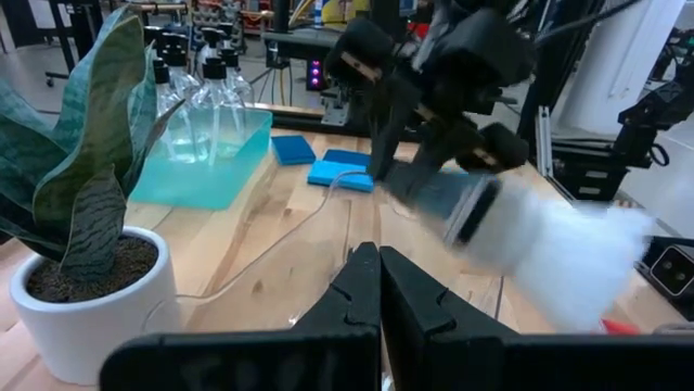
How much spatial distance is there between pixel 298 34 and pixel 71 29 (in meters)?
2.927

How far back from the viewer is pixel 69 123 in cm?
22.0

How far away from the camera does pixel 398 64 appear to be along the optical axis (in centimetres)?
27.6

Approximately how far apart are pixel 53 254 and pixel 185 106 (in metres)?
0.298

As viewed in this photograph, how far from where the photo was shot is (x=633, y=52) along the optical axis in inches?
99.72

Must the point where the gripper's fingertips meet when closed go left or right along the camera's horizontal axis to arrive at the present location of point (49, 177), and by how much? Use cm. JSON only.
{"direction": "left", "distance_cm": 17.1}

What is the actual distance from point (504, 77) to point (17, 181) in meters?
0.319

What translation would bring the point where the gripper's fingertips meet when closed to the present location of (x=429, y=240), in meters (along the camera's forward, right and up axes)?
(0.351, 0.095, -0.036)

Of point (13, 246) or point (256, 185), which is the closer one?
point (13, 246)

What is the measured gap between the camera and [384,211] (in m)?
0.510

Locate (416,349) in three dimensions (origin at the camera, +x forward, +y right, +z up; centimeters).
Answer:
(6.6, 1.3, -2.8)

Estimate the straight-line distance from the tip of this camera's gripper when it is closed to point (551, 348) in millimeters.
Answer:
75

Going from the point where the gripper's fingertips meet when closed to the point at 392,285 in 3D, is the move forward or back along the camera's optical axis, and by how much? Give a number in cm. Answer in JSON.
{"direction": "back", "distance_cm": 2.8}

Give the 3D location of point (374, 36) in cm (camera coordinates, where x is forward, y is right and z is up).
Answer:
(26.4, 1.9, 12.2)

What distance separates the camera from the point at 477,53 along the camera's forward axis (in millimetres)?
244

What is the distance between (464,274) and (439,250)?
0.151 ft

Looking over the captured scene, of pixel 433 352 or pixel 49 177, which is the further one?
pixel 49 177

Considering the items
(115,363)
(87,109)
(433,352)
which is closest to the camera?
(115,363)

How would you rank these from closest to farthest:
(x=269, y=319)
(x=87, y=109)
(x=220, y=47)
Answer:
(x=87, y=109) → (x=269, y=319) → (x=220, y=47)

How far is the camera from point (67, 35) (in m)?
2.864

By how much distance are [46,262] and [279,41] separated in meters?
0.912

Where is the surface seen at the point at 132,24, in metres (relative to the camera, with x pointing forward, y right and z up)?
(0.152, -0.095, 0.076)

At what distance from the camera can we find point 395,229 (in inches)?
18.69

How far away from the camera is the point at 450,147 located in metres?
0.294

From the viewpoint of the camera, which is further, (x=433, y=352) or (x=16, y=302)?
(x=16, y=302)

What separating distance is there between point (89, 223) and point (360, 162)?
0.453 metres

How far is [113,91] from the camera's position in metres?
0.174
